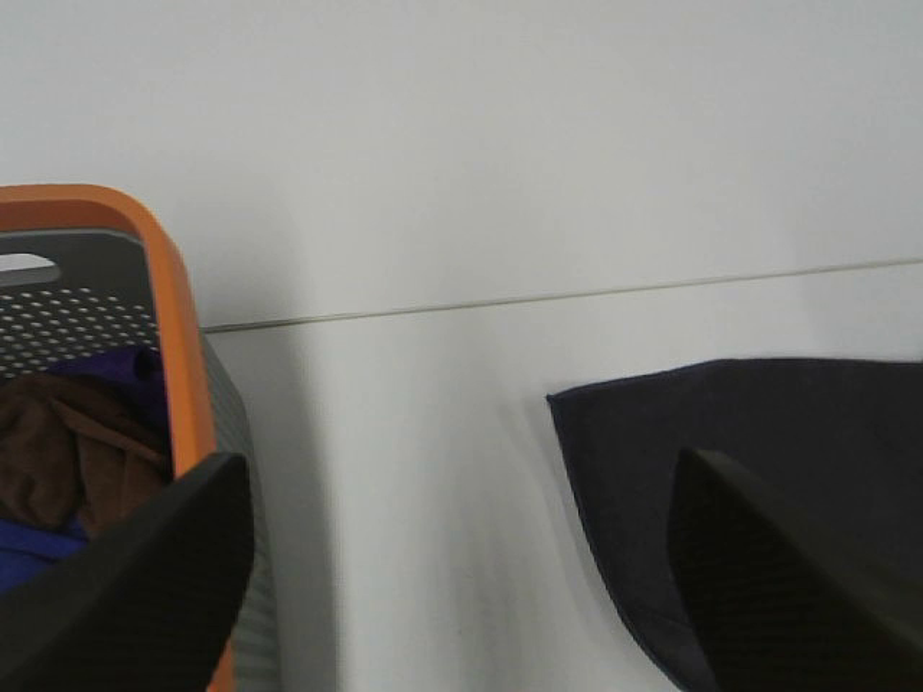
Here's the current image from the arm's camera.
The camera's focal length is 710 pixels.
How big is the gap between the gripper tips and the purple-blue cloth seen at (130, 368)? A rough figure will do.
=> 38 cm
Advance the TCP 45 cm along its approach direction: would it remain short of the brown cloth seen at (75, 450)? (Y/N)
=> N
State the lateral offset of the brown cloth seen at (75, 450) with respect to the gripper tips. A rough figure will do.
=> left 21 cm
